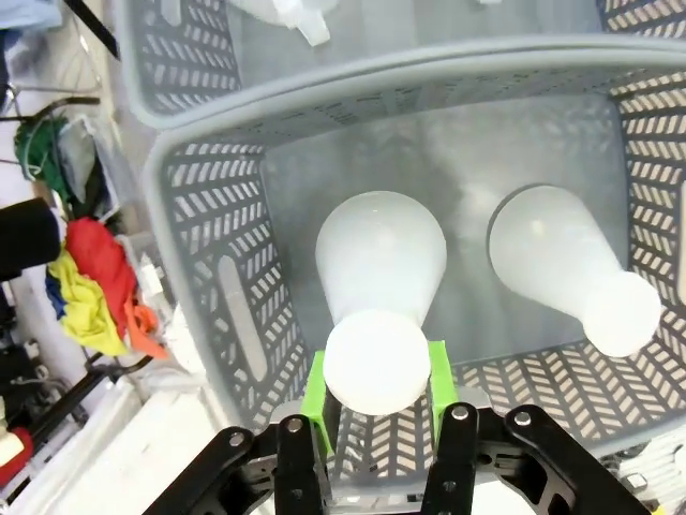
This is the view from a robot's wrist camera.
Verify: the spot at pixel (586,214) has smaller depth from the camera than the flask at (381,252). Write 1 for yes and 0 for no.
0
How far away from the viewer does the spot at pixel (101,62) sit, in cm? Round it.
115 cm from the camera.
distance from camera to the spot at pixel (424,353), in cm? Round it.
The depth is 12 cm.
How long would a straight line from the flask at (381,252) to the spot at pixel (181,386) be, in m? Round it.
It's about 1.53 m.
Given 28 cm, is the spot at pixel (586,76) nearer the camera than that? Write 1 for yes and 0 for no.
1
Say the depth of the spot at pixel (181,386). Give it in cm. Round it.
The spot at pixel (181,386) sits about 145 cm away.
